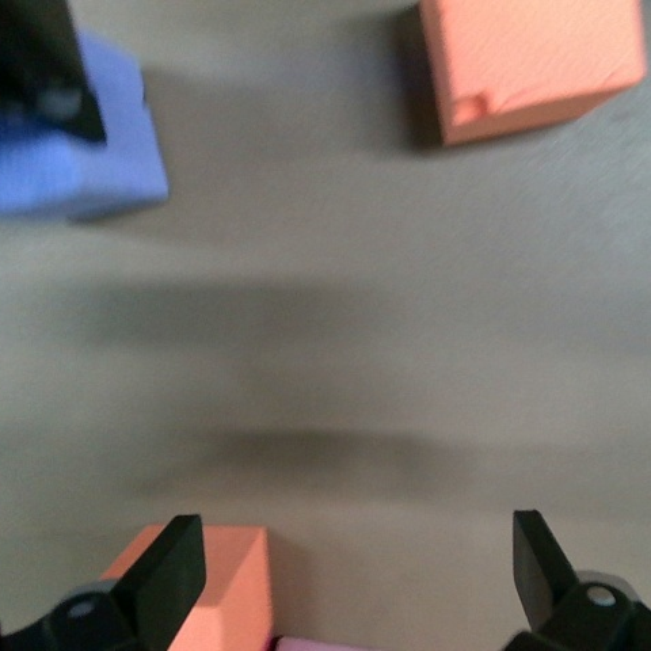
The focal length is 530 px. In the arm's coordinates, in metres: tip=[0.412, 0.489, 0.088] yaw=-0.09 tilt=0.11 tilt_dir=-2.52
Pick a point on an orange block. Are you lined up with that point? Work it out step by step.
Orange block: pixel (517, 64)
Spot straight below the gripper: (386, 417)
Error right in the picture: about 0.049 m
Error up in the picture: about 0.139 m
Picture right, in the arm's axes = (cos(yaw), sin(yaw)) = (cos(-0.09), sin(-0.09)) = (0.996, -0.090)
Picture up, in the arm's axes = (-sin(yaw), cos(yaw)) = (0.090, 0.996)
Move = error right * picture right + error up * picture up = 0.049 * (0.996, -0.090) + 0.139 * (0.090, 0.996) = (0.061, 0.134) m
New position = tip + move = (0.412, 0.489) + (0.061, 0.134) = (0.473, 0.623) m
Length of the move = sqrt(0.061^2 + 0.134^2) = 0.147 m
Lined up (within 0.02 m)? 0.147 >= 0.02, so no
